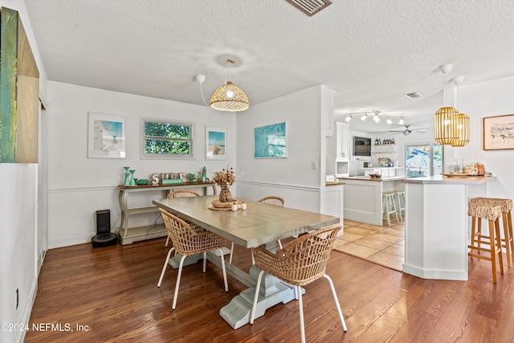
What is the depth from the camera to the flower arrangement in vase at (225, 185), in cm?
265.8
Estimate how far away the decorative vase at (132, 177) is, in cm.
395.5
